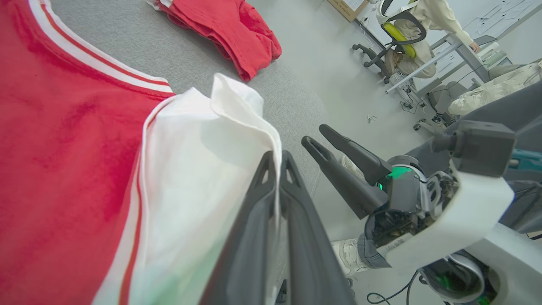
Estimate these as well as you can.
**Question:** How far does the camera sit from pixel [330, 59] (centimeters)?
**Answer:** Roughly 178.7 centimeters from the viewpoint.

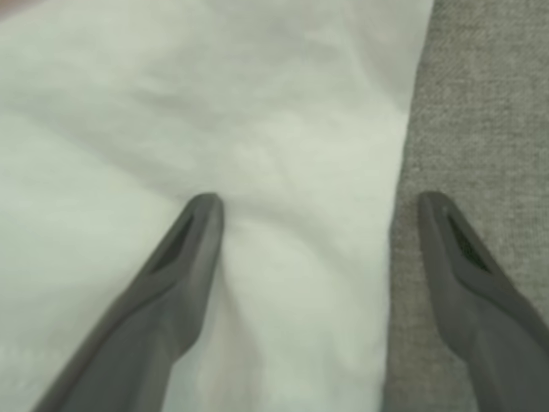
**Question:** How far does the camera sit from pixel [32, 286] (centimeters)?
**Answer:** Roughly 9.2 centimeters from the viewpoint.

